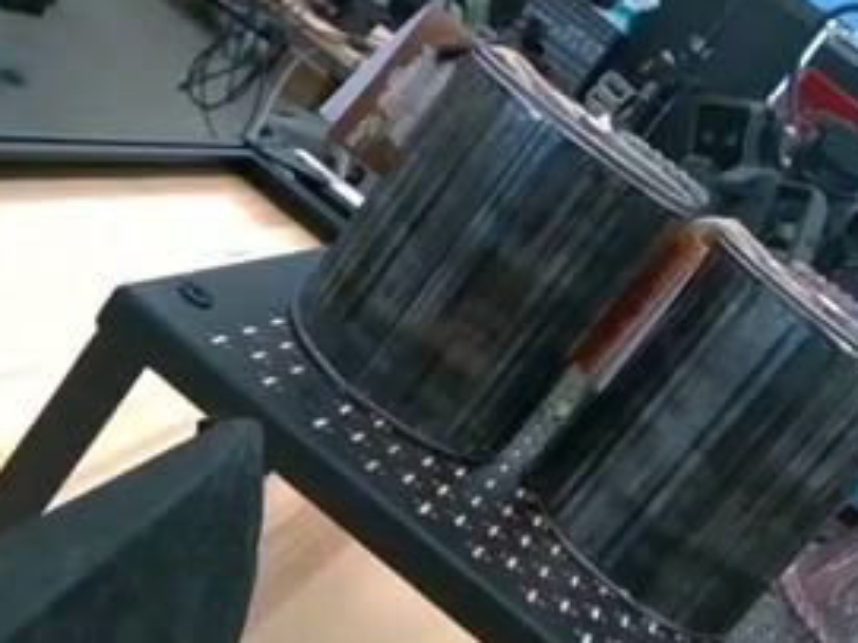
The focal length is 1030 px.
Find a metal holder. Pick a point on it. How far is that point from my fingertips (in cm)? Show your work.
Where the fingertips would meet: at (626, 474), depth ≈ 11.0 cm
Metal holder: at (527, 210), depth ≈ 25.6 cm
Ahead = object depth - fingertip depth = 25.6 - 11.0 = 14.6 cm
Right of the fingertips ≈ -1.1 cm
Down from the fingertips ≈ -4.0 cm
Straight-line distance = sqrt(ahead^2 + right^2 + down^2) = sqrt(14.6^2 + (-1.1)^2 + (-4.0)^2) = 15.2 cm
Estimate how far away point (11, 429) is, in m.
0.390
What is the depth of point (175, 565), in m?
0.083
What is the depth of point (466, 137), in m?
0.260
